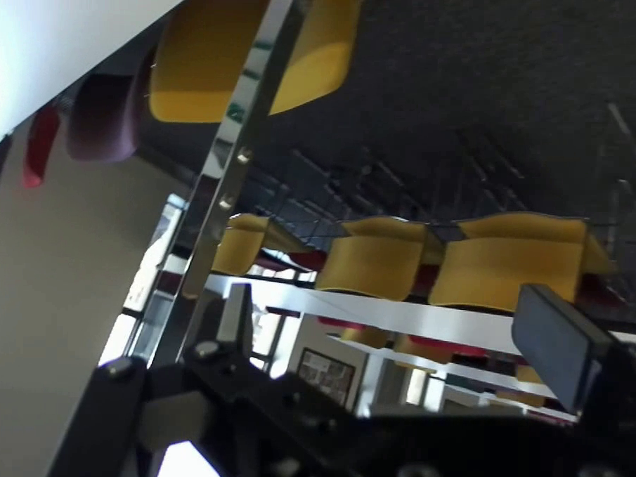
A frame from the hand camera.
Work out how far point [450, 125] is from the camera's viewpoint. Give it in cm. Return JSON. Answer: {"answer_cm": 220}
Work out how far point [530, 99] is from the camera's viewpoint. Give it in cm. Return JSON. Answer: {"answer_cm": 188}
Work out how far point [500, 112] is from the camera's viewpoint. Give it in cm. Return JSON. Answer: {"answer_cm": 202}
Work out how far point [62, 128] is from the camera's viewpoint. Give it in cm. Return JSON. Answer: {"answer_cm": 319}
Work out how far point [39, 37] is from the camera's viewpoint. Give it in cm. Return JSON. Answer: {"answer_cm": 81}
